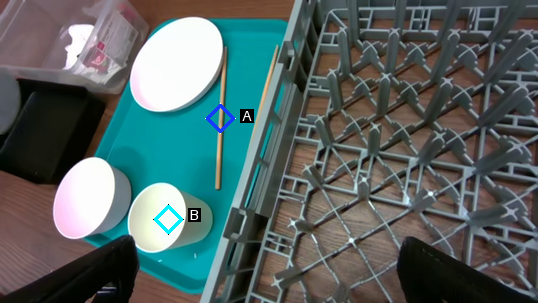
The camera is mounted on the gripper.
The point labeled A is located 33.8 cm from the end effector's fingertips.
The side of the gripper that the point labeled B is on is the left.
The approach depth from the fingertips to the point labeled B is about 16.9 cm.
